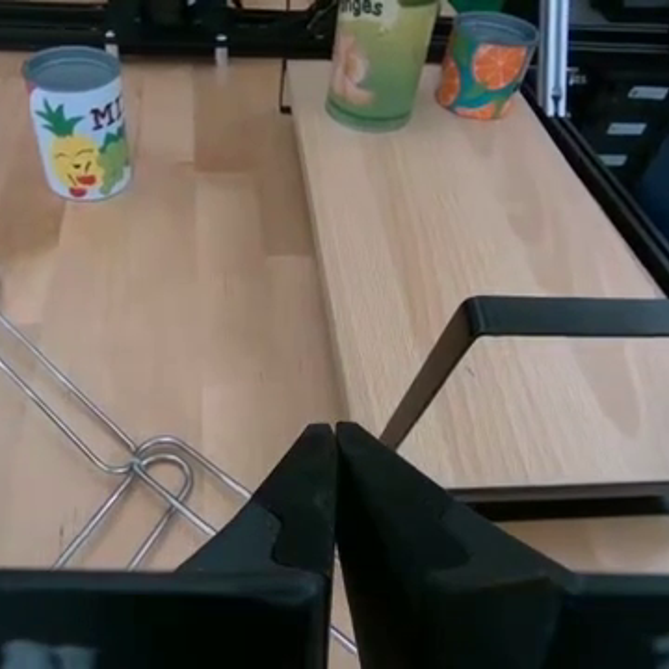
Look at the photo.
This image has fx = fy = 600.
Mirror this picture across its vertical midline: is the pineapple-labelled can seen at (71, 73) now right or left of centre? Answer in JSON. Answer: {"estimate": "right"}
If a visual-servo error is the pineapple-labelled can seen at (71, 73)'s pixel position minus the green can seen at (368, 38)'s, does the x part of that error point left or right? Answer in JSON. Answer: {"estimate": "left"}
